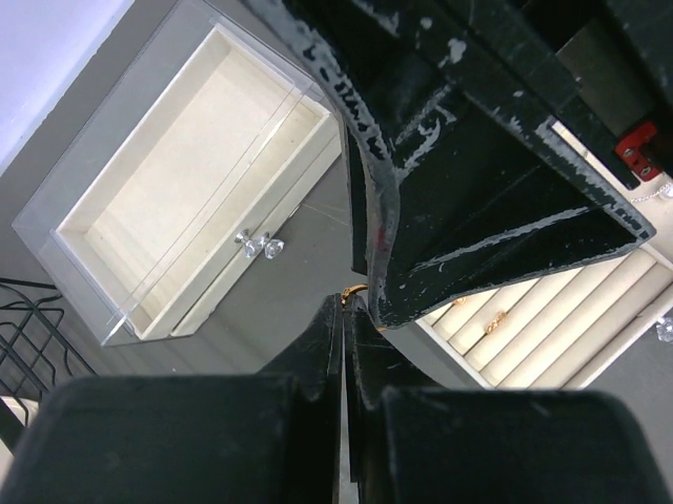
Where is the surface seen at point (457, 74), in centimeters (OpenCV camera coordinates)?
(1.5, -2.2, 5.1)

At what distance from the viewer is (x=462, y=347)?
302 mm

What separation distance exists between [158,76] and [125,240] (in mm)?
143

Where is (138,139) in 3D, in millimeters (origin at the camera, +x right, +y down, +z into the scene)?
(-173, -97, 347)

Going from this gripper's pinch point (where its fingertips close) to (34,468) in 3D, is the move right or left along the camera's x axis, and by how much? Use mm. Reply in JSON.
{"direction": "left", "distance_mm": 24}

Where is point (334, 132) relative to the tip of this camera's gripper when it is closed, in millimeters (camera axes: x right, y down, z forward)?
(-6, -113, 172)

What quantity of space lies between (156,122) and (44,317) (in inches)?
9.68

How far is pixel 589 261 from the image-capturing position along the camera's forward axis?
3.95 inches

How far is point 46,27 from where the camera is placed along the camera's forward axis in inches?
17.00

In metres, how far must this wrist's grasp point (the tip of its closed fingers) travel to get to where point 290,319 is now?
0.22

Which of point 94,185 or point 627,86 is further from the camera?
point 94,185

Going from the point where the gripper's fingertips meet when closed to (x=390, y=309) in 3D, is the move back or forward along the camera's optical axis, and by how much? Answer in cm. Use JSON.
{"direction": "back", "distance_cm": 2.7}

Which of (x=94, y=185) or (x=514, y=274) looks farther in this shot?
(x=94, y=185)

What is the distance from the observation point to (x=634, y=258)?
0.28 metres

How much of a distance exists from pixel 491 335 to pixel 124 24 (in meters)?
0.49

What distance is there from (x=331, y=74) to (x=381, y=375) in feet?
0.18

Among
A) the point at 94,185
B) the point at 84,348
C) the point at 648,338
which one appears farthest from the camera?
the point at 84,348

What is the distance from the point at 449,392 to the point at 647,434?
0.34m

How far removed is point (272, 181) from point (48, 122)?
13.46 inches

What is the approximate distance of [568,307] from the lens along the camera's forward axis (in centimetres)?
28.8

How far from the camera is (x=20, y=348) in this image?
1.404 feet

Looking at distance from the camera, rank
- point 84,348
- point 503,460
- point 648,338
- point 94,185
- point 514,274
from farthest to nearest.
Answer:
point 84,348 > point 94,185 > point 648,338 > point 514,274 > point 503,460

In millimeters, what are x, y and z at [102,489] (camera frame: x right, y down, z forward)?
(-17, 17, 29)

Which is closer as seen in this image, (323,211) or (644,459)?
(644,459)

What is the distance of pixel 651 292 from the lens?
0.27m

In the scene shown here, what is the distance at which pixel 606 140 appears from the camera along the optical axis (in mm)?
77

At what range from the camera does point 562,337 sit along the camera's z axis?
28.7 centimetres
